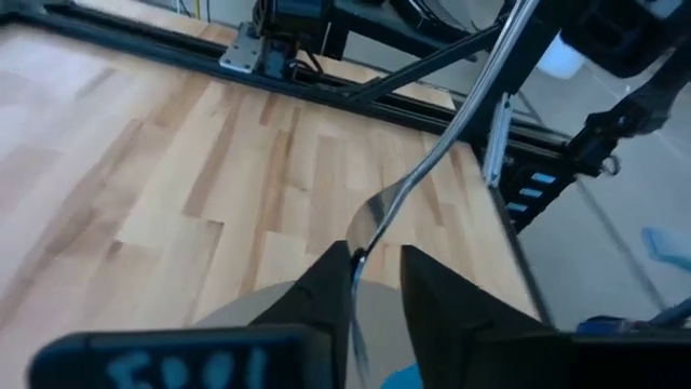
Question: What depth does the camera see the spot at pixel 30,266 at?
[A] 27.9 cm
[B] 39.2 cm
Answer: [A]

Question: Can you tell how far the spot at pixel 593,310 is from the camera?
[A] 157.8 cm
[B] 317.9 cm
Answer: [A]

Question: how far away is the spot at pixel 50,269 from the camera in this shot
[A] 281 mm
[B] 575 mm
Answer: [A]

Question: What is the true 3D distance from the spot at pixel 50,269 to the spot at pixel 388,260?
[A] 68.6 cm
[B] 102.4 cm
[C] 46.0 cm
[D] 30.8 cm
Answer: [D]

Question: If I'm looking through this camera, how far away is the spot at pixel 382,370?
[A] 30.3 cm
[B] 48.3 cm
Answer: [A]

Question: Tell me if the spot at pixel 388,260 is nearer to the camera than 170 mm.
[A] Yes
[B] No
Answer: [B]

